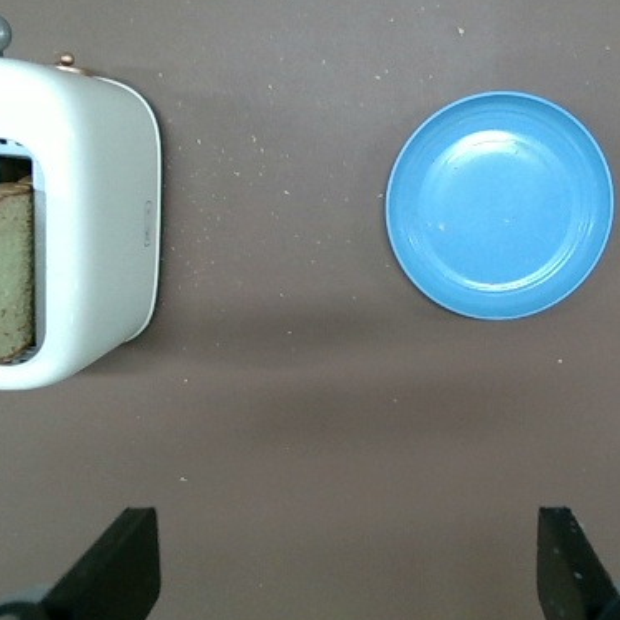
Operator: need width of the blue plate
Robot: It measures about 7.8 inches.
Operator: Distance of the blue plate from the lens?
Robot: About 22.4 inches.
